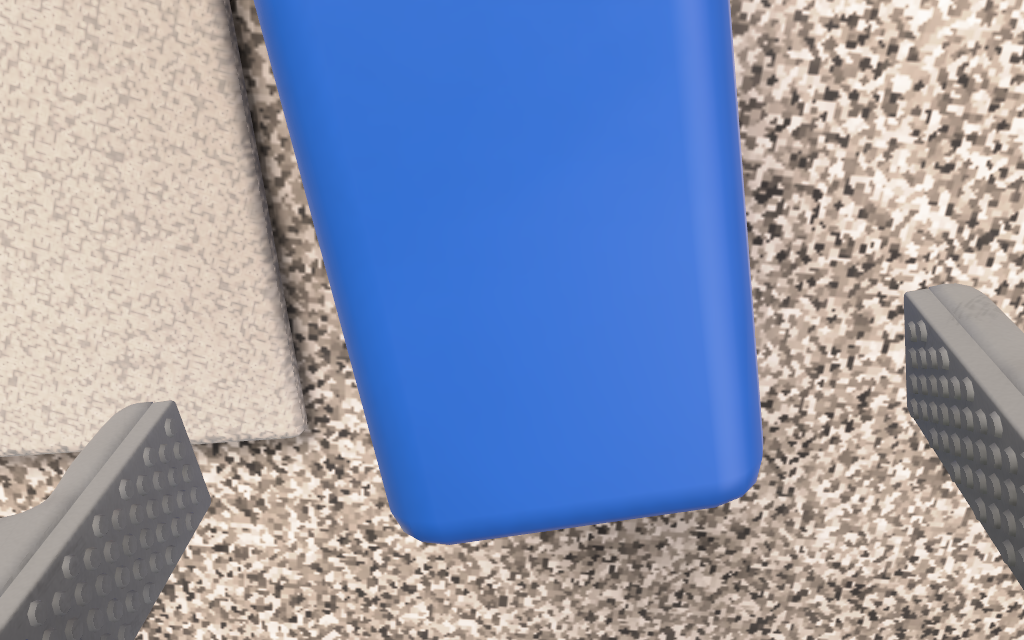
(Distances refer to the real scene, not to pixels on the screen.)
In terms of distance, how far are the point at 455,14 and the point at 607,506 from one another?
12.4 cm

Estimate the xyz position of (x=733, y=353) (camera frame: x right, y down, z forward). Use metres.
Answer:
(0.052, 0.008, 0.230)

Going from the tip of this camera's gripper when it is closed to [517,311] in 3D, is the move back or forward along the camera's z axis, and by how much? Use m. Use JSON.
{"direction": "forward", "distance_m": 0.071}

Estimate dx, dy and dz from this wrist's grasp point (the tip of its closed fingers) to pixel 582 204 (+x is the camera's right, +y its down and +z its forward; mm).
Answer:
(12, -38, 60)

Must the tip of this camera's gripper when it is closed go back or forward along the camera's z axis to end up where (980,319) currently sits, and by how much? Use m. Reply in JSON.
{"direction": "back", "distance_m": 0.024}

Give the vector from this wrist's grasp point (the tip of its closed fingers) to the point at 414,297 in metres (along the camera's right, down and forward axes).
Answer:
(-0.025, -0.018, 0.069)

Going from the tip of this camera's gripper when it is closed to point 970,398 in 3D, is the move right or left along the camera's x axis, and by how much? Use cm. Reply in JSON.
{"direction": "right", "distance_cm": 5.2}

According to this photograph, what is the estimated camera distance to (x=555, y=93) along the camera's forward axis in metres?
0.203

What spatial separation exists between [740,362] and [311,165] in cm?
10.8

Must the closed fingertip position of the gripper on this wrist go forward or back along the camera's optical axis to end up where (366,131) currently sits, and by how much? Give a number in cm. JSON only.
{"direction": "forward", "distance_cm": 5.4}

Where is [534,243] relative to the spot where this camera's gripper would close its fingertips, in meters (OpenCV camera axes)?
(0.002, -0.030, 0.064)

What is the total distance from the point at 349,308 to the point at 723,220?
0.087m

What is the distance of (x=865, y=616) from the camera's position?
400mm

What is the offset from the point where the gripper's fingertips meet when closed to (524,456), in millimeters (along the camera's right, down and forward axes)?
(0, 20, 87)

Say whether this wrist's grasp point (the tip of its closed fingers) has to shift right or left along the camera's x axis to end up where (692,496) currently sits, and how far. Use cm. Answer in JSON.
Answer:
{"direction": "right", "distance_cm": 4.2}

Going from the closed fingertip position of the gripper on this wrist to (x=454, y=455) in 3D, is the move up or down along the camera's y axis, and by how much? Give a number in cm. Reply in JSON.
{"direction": "down", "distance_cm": 2.0}

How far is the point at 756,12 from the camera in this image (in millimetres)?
302

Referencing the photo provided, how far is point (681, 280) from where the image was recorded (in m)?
0.220

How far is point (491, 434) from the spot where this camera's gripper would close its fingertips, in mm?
86

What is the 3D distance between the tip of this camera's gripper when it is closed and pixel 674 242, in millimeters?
78
